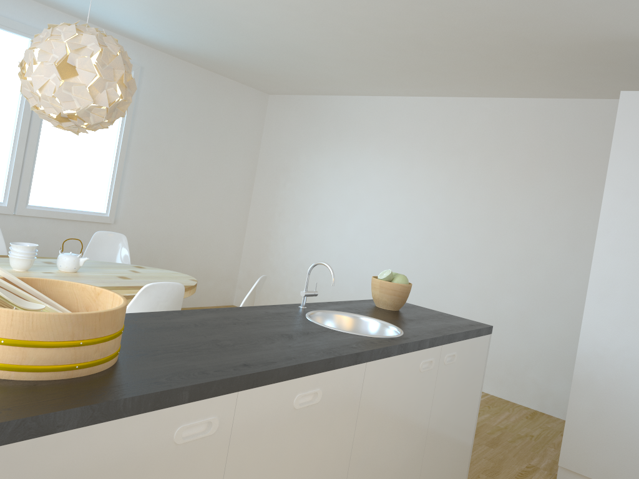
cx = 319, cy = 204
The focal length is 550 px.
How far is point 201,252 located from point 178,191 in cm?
81

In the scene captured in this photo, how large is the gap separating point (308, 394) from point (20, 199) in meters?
4.03

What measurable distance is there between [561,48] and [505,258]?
2040 millimetres

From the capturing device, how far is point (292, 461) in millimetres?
1575

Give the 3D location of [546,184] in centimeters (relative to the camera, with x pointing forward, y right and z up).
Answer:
(486, 200, 17)

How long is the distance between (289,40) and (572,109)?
2.51m

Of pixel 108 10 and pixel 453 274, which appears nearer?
pixel 108 10

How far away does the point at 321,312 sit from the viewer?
2.38m

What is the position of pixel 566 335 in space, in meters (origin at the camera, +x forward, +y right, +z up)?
(4.63, 2.08, -1.10)

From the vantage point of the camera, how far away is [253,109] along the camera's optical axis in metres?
6.81

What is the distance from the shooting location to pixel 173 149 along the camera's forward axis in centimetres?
594

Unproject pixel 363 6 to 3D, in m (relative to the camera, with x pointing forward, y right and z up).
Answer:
(3.52, 0.28, 1.26)

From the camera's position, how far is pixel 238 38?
186 inches

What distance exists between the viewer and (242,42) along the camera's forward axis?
15.8 ft

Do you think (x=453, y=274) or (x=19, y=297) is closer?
(x=19, y=297)

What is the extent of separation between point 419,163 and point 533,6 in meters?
2.63

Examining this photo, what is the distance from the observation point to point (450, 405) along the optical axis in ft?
8.11

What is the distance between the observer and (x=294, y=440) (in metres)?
1.57

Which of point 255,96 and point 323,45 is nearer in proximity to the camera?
point 323,45

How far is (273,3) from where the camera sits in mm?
3735

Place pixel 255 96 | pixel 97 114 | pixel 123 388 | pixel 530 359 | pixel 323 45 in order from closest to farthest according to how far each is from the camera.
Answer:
1. pixel 123 388
2. pixel 97 114
3. pixel 323 45
4. pixel 530 359
5. pixel 255 96

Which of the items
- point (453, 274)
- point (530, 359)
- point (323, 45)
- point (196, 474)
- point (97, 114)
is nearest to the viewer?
point (196, 474)

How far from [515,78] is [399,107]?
153 centimetres
